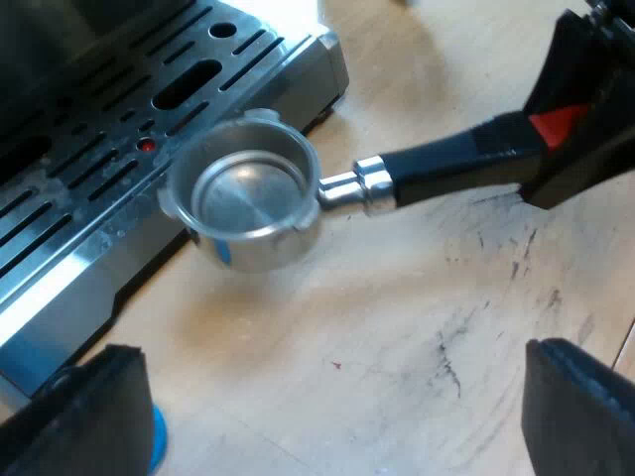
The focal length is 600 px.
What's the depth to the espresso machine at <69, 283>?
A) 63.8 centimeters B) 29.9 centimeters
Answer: B
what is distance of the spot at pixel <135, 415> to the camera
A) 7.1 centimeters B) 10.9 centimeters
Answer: B
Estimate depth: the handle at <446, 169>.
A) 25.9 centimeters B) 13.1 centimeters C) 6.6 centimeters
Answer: A
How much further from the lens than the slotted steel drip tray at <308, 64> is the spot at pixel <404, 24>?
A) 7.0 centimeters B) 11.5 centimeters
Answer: B
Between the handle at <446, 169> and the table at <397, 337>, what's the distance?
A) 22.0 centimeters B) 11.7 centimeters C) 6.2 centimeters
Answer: B
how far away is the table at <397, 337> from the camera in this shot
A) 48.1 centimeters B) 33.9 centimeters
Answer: B
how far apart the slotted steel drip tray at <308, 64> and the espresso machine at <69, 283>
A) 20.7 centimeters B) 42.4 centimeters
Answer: A
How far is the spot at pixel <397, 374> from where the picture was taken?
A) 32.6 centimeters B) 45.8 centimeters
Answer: A
